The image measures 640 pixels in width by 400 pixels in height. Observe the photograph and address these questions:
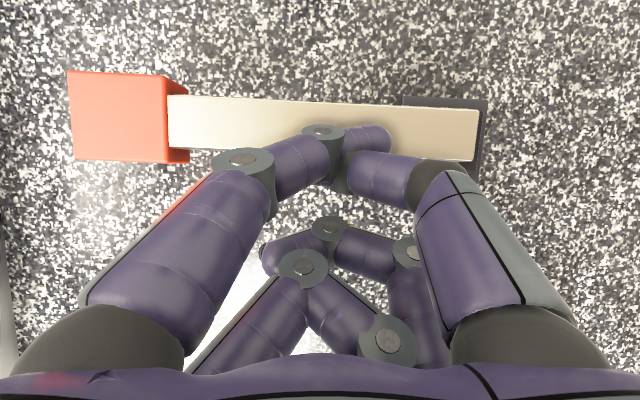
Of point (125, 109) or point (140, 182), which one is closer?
point (125, 109)

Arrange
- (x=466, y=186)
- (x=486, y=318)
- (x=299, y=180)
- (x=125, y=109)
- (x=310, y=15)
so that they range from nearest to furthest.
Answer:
(x=486, y=318) < (x=466, y=186) < (x=299, y=180) < (x=125, y=109) < (x=310, y=15)

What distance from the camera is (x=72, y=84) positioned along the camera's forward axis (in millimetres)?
131

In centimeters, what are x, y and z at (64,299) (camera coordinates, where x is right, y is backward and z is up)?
(-24.3, -24.5, -9.5)

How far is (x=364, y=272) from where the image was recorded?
0.388ft

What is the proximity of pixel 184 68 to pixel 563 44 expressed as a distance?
0.321m

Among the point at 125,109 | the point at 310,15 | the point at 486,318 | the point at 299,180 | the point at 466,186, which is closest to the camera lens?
the point at 486,318

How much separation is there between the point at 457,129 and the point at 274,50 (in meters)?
0.162

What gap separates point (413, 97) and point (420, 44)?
7.7cm

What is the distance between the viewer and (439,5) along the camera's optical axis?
0.697ft

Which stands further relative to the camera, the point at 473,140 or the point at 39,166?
the point at 39,166

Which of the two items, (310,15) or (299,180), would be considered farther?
(310,15)

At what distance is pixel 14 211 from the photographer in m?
0.233

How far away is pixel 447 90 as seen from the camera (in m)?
0.222

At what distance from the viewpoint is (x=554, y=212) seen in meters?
0.238

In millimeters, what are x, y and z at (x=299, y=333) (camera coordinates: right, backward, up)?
(-7, -92, -48)

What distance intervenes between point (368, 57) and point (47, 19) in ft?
0.872

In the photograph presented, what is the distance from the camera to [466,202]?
67 mm

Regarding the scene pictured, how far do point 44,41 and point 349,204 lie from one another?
11.40 inches

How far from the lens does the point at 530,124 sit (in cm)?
22.7

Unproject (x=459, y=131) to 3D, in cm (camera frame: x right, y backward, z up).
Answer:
(7.5, -13.8, 3.7)

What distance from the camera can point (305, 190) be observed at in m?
0.233

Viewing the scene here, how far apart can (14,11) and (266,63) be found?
0.208 metres
